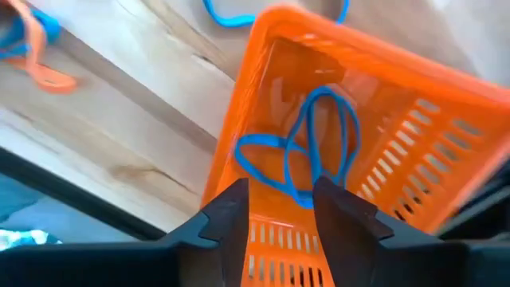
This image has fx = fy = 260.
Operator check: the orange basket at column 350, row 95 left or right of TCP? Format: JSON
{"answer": "right"}
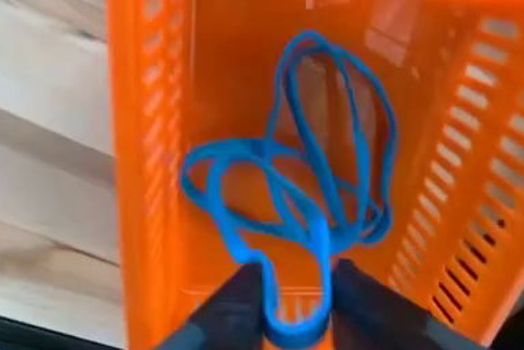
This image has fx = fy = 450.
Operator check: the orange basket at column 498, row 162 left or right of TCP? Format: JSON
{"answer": "right"}
